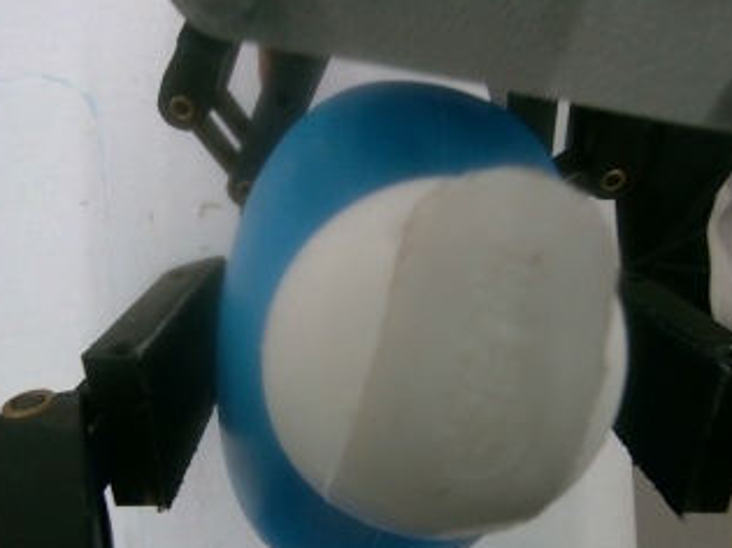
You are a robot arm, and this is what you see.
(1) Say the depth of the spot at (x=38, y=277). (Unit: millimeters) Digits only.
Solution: 286
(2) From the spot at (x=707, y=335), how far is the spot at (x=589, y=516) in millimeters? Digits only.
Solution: 283
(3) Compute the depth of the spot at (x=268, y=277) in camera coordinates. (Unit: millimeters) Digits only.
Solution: 85
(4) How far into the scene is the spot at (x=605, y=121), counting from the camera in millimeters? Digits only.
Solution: 104
